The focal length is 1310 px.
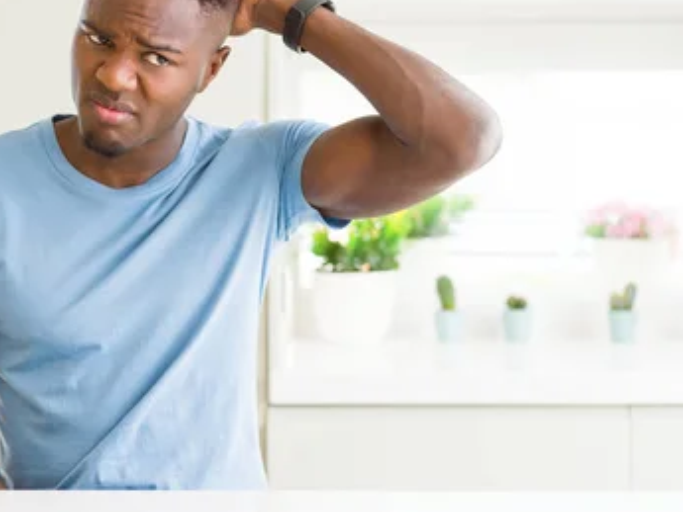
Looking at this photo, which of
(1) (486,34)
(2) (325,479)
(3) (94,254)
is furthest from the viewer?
(1) (486,34)

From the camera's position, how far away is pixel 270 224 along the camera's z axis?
60.0 inches

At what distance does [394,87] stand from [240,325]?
320 millimetres

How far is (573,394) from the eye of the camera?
2364 mm

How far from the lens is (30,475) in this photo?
146cm

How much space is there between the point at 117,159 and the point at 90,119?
12 centimetres

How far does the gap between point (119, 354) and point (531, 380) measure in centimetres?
112

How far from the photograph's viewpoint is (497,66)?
3012mm

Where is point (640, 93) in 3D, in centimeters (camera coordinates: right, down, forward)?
(70, -38, 310)

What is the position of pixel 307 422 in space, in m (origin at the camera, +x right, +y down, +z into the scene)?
(-0.06, 0.30, 2.36)

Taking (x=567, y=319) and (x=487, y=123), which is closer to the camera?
(x=487, y=123)

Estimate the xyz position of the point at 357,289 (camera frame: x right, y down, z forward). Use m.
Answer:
(0.03, 0.07, 2.71)

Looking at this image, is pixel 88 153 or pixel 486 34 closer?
pixel 88 153

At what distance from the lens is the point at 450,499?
1.06 m

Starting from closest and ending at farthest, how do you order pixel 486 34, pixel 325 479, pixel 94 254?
pixel 94 254, pixel 325 479, pixel 486 34

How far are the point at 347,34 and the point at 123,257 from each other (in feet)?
1.16

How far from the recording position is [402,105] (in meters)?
1.45

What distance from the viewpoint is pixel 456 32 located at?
299 centimetres

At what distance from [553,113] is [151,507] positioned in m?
2.26

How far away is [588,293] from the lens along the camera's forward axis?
308 centimetres

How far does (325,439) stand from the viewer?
237 cm

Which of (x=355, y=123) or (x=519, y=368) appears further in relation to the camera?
(x=519, y=368)

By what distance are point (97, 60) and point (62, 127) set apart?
195 mm
